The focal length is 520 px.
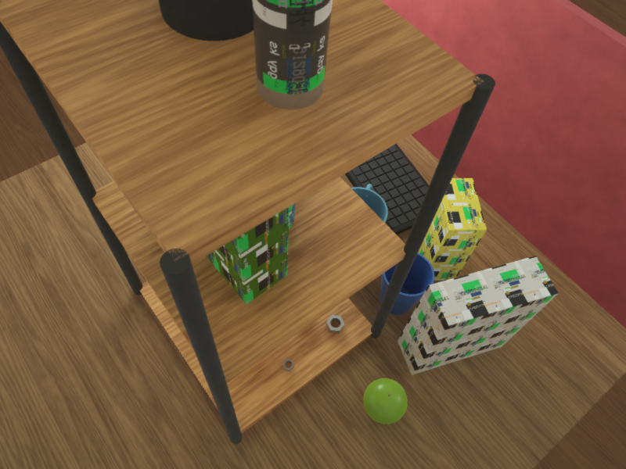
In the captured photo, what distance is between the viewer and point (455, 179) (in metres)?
0.826

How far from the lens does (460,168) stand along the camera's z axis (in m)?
1.249

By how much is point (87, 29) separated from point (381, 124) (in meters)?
0.243

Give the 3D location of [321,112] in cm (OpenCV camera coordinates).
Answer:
(0.6, -8.8, 37.7)

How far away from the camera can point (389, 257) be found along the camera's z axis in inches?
24.37

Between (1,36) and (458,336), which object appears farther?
(458,336)

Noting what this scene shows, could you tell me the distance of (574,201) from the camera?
1025 mm

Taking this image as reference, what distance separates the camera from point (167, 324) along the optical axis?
2.733 ft

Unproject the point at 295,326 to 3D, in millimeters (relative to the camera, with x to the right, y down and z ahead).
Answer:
(-19, 100, 567)

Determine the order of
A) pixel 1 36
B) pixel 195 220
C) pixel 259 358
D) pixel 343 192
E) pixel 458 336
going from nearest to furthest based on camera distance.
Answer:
pixel 195 220 < pixel 1 36 < pixel 259 358 < pixel 343 192 < pixel 458 336

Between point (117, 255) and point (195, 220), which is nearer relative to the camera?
point (195, 220)

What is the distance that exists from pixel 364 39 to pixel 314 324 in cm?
52.3

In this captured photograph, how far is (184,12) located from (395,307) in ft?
1.911

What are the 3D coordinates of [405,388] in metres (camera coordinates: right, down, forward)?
(0.144, 0.239, 0.815)

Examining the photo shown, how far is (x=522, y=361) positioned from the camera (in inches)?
33.41

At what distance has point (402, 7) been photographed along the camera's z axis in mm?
1133

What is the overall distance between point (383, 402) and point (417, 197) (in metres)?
0.408

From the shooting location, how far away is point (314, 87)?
1.208 ft

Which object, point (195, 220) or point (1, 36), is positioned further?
point (1, 36)

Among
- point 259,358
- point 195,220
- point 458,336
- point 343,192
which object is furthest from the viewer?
point 458,336

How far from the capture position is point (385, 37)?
0.426m

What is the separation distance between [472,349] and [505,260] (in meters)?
0.216

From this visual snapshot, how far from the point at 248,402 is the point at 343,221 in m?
0.326
